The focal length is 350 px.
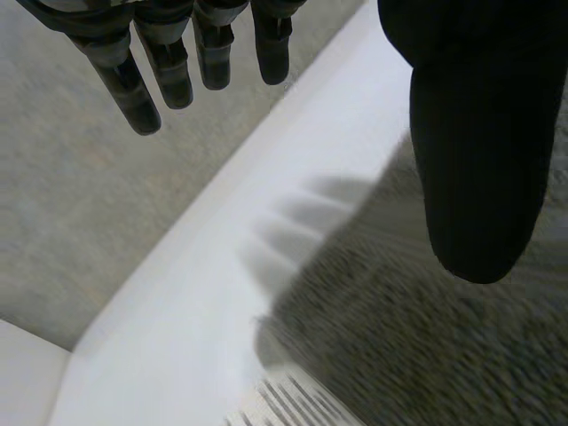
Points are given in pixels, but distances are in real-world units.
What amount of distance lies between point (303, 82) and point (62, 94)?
0.34m

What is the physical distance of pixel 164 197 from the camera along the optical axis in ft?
1.78

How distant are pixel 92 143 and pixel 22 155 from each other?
87 millimetres

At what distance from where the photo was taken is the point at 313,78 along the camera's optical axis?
1.702 ft

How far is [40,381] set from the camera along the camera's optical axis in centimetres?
43.3

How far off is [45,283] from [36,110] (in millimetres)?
244

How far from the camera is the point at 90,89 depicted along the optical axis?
0.48 m

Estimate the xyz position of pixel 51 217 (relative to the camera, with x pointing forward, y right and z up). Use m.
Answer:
(0.490, -0.332, -0.003)

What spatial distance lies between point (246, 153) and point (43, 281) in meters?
0.35

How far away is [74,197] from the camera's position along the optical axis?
0.50 metres

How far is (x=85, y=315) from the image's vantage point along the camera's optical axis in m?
0.53

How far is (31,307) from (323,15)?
0.64 m

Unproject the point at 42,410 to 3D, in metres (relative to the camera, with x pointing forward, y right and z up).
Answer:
(0.397, -0.279, -0.224)

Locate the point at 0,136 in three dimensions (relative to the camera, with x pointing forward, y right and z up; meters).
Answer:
(0.451, -0.372, 0.104)

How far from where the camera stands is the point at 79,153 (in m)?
0.49

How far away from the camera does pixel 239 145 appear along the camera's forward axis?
56.8cm

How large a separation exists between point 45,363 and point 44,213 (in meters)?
0.20

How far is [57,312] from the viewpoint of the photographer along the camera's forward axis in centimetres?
51.7
